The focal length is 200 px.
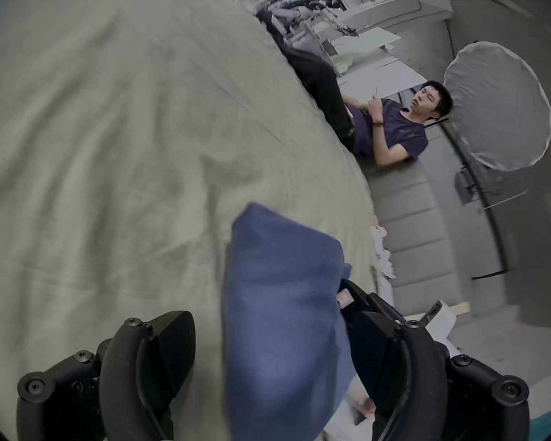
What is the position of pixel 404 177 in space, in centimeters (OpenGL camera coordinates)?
(69.4, 23.5, -94.9)

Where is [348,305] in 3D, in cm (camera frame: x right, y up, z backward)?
(7.7, -9.0, -19.6)

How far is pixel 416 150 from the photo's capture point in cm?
88.1

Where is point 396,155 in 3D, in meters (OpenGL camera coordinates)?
(0.624, 0.337, -0.899)

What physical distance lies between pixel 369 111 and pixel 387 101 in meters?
0.227

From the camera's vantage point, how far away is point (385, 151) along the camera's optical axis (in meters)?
0.908

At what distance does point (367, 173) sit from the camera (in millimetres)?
1050

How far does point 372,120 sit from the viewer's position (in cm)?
88.6

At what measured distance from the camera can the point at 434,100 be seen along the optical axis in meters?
0.712

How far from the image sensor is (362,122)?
2.904 feet

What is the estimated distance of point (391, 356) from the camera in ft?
0.205

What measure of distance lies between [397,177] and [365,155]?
8.51 inches

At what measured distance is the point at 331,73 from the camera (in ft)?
1.994

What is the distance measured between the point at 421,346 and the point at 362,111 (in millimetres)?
1116

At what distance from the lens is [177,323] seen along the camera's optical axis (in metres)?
0.083
